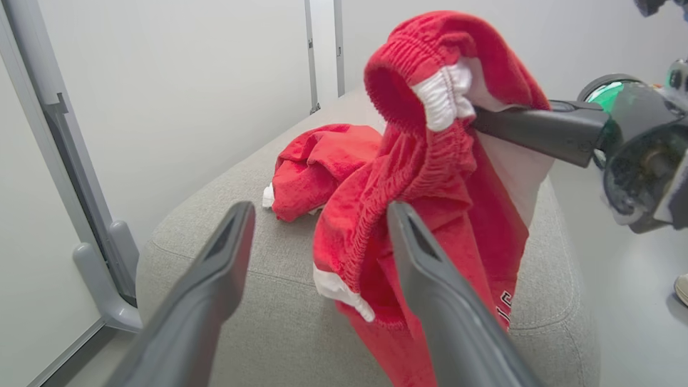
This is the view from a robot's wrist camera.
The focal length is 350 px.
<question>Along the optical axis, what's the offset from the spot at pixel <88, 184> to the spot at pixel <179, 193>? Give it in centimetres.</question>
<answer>22.1 centimeters</answer>
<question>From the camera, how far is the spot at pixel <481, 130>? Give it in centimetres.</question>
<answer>18.4 centimeters</answer>
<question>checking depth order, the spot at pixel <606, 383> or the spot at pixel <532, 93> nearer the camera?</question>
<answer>The spot at pixel <532, 93></answer>
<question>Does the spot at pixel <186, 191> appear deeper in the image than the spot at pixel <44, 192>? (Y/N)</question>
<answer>Y</answer>
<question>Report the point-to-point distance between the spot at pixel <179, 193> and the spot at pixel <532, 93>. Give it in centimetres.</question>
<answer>83.7 centimeters</answer>
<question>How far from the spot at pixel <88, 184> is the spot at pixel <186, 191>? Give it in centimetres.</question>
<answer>25.7 centimeters</answer>
